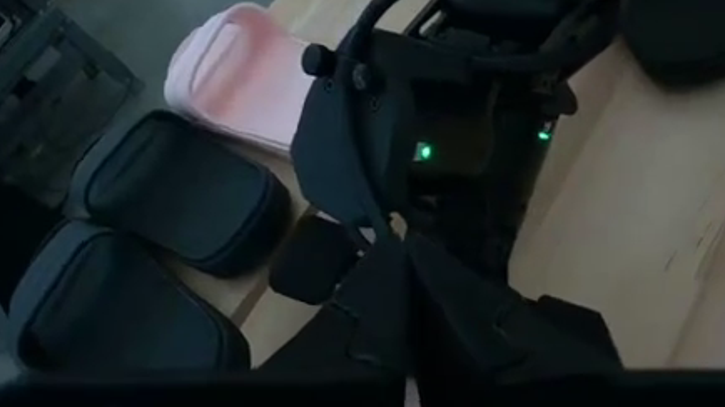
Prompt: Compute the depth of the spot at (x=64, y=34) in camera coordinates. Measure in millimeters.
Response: The distance between the lens and the spot at (x=64, y=34) is 2354 mm.

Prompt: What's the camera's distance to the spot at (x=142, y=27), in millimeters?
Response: The spot at (x=142, y=27) appears at a camera distance of 2895 mm.

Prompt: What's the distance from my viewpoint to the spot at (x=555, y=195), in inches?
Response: From the viewpoint of this photo, the spot at (x=555, y=195) is 16.9 in away.

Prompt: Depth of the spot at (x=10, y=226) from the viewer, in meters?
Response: The estimated depth of the spot at (x=10, y=226) from the camera is 2.116 m.

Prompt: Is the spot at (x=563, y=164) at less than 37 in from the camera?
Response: yes

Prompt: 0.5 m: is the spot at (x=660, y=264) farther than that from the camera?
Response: no

